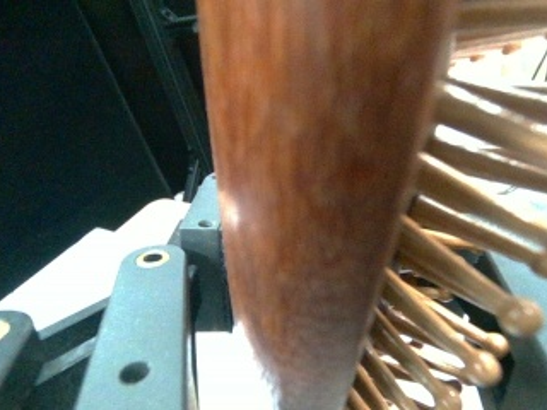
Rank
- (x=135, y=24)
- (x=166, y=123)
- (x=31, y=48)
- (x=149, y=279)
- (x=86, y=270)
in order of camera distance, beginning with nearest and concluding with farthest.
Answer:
1. (x=149, y=279)
2. (x=86, y=270)
3. (x=31, y=48)
4. (x=135, y=24)
5. (x=166, y=123)

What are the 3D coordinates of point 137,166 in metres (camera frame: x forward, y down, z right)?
(1.280, -0.131, -0.460)

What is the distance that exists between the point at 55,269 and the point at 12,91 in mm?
735

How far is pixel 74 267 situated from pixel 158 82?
97.0 centimetres

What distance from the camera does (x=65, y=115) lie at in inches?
42.17

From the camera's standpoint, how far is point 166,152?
4.489 ft

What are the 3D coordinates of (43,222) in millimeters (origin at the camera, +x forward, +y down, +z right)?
(1090, 51, -660)

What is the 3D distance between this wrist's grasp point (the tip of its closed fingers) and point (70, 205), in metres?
1.196

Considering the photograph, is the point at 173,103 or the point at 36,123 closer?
the point at 36,123

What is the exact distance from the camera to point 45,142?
104.6 centimetres

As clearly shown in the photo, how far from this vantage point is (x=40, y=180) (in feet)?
3.469

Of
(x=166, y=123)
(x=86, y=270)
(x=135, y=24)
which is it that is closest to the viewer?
(x=86, y=270)

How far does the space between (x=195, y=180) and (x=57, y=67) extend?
0.569 meters

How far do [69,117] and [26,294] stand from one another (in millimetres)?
793

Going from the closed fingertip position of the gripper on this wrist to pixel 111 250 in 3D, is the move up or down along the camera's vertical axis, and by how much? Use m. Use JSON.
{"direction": "down", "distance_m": 0.050}

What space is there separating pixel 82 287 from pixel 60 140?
80.6 cm

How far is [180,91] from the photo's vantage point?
1272mm

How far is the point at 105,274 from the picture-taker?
1.431 ft

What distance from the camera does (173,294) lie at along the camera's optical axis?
0.226ft

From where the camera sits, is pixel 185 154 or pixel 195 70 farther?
pixel 185 154

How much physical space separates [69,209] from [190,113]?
50.0cm

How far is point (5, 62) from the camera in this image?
94.2cm

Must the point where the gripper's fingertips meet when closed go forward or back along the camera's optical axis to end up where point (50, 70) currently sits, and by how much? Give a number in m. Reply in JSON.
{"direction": "forward", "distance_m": 0.908}

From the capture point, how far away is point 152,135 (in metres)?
1.307

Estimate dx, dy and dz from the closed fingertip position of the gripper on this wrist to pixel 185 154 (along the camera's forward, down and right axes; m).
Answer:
(1.324, -0.200, -0.348)

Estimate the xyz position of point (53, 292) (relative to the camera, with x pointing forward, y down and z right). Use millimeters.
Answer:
(430, 100, -249)
